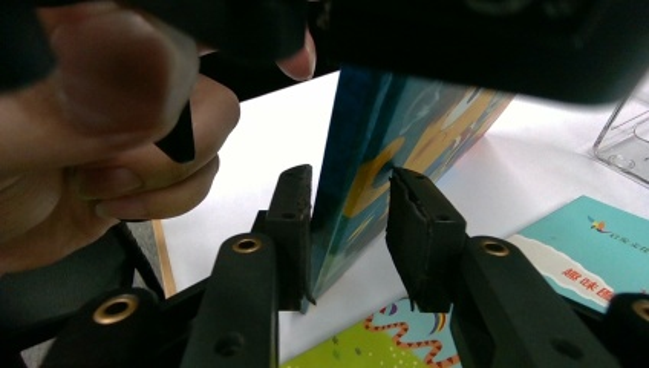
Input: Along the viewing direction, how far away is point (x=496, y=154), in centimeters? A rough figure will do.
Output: roughly 27 centimeters
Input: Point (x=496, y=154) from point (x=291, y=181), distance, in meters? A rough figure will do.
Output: roughly 0.21 meters
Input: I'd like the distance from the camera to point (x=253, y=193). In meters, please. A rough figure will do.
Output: roughly 0.26 meters
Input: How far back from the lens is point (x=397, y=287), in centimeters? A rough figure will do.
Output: roughly 19 centimeters
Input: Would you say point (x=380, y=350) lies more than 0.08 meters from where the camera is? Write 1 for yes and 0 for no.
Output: 1
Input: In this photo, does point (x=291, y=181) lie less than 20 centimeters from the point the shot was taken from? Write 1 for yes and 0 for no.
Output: 1
